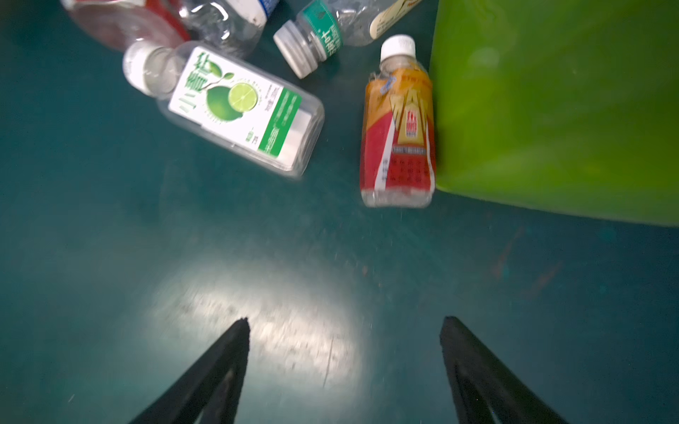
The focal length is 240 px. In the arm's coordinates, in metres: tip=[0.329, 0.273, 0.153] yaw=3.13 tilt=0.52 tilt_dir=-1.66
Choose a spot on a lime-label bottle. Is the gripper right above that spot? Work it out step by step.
Lime-label bottle: at (234, 106)
Where the gripper would land: (331, 259)
Gap right in the image ≈ -0.077 m
Gap up in the image ≈ 0.123 m
Image right, in the arm's axes = (cos(yaw), sin(yaw)) = (cos(3.13), sin(3.13)) = (-1.000, 0.012)
Image up, in the arm's axes = (-sin(yaw), cos(yaw)) = (-0.012, -1.000)
Move = gap right × image right + gap up × image up = -0.077 × (-1.000, 0.012) + 0.123 × (-0.012, -1.000) = (0.076, -0.124) m
Goal = tip + move = (0.329, 0.273) + (0.076, -0.124) = (0.405, 0.149) m
Distance to move = √(0.076² + (-0.124)²) = 0.145 m
Lined up (within 0.02 m)? 0.145 ≥ 0.02, so no
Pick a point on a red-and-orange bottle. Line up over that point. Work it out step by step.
Red-and-orange bottle: at (398, 124)
Where the gripper would land: (331, 259)
Gap right in the image ≈ 0.049 m
Gap up in the image ≈ 0.105 m
Image right, in the arm's axes = (cos(yaw), sin(yaw)) = (cos(3.13), sin(3.13)) = (-1.000, 0.012)
Image up, in the arm's axes = (-sin(yaw), cos(yaw)) = (-0.012, -1.000)
Move = gap right × image right + gap up × image up = 0.049 × (-1.000, 0.012) + 0.105 × (-0.012, -1.000) = (-0.050, -0.104) m
Goal = tip + move = (0.329, 0.273) + (-0.050, -0.104) = (0.279, 0.169) m
Distance to move = √((-0.050)² + (-0.104)²) = 0.115 m
Lined up to begin with (within 0.02 m)? 0.115 ≥ 0.02, so no
